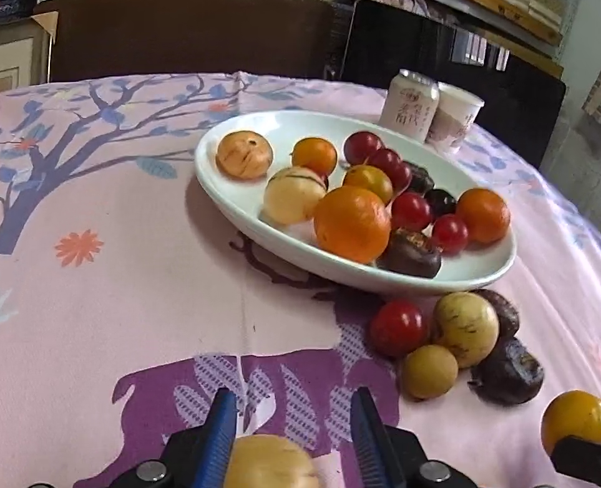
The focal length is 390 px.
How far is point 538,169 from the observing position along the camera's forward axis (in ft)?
4.950

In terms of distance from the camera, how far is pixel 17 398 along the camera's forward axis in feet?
0.428

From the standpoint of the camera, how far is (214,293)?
208 millimetres

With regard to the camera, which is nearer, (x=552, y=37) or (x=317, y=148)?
(x=317, y=148)

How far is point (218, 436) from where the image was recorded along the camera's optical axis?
88 millimetres

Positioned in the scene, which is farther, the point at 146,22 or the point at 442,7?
the point at 442,7

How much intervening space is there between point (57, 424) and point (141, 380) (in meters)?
0.046

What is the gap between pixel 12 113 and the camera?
373 mm

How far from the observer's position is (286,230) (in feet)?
0.838

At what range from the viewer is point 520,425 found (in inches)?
6.87

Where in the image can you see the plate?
[236, 188]

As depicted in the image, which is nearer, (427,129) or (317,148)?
(317,148)

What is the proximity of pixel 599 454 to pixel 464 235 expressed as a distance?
0.607ft

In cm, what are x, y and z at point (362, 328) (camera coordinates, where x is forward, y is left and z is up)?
(20.9, -3.5, -4.7)

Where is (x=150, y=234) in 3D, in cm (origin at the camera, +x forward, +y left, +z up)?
(23.7, 9.7, 0.8)

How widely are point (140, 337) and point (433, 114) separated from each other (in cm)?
43.5

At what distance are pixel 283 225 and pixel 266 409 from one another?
5.12 inches

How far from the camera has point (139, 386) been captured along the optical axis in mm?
154
